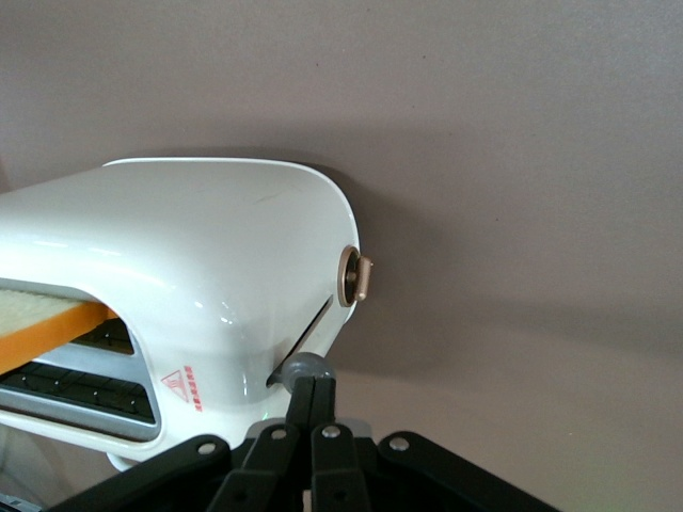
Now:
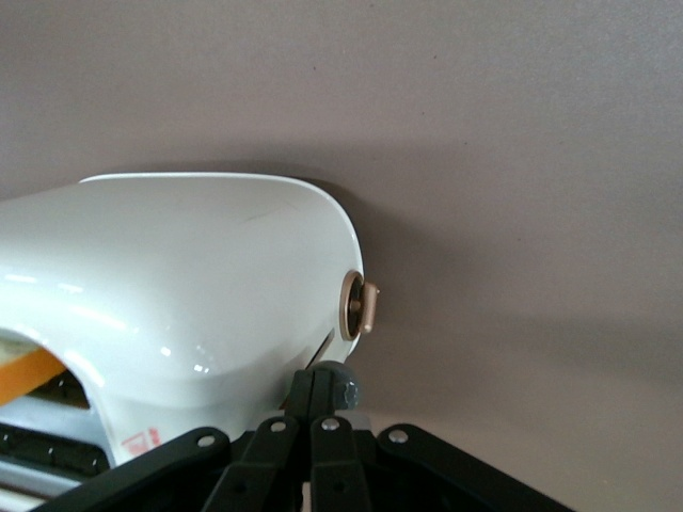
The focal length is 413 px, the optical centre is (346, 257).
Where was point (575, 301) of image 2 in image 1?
[545, 275]
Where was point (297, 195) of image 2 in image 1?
[301, 179]
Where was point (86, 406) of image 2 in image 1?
[131, 351]
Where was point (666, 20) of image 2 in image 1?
[624, 29]
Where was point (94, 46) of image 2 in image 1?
[117, 40]
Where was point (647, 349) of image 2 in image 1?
[607, 317]
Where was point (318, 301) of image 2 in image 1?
[319, 270]
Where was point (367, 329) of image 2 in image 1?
[362, 296]
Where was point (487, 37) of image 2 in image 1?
[470, 40]
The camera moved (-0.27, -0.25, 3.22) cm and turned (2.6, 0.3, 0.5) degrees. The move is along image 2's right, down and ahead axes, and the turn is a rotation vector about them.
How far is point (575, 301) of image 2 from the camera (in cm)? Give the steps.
Match in image 1: (545, 275)
Lens distortion: small
Without the rotation = (545, 275) rotated by (-2.6, -0.3, -0.5) degrees = (543, 292)
Parallax in x = 543 - 575 = -32 px
Pixels from centre = 543 - 346 = 197 px
Depth = (focal length * move right - pixels from centre * move ahead) / parallax = (413 * (-0.27) - 197 * 3.22) / (-32) = (-111.51 - 634.34) / (-32) = -745.85 / (-32) = 23.3 cm
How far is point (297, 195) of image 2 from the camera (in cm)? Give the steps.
Match in image 1: (301, 179)
Lens distortion: small
Without the rotation = (301, 179) rotated by (-2.6, -0.3, -0.5) degrees = (299, 199)
Parallax in y = 199 - 195 = 4 px, too small to triangulate
Depth ~ 21.7 cm
